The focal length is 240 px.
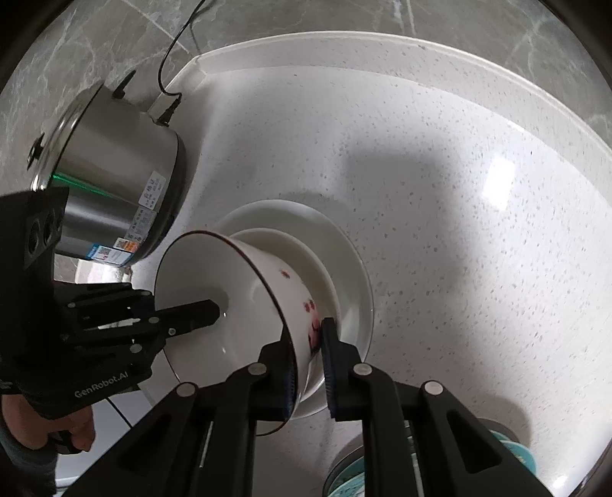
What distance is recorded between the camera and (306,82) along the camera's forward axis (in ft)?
0.818

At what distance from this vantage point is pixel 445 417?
5.0 centimetres

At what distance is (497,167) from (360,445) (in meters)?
0.286

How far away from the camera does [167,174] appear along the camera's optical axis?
9.67 inches

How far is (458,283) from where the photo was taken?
0.518ft

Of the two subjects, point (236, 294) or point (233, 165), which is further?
point (233, 165)

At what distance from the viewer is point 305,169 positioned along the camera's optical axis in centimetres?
22.4

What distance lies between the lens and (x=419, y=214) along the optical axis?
0.178 metres

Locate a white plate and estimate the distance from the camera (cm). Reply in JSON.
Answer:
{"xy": [352, 259], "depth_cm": 14.2}

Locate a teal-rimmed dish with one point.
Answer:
[515,449]

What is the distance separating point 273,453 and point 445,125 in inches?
15.08

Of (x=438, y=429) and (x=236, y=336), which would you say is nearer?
(x=438, y=429)

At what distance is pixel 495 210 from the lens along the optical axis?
0.497ft

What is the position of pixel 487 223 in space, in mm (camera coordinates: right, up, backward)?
(153, 35, -154)

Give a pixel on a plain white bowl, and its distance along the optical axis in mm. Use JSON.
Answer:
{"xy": [306, 259], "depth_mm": 147}

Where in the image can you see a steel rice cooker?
(114, 172)

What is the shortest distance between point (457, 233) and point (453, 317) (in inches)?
2.67

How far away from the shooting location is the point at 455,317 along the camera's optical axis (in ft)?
0.509

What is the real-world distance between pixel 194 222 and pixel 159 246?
80mm

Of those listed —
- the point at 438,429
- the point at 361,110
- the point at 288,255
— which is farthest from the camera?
the point at 361,110

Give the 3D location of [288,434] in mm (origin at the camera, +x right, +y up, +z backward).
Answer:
(-18, -166, -186)
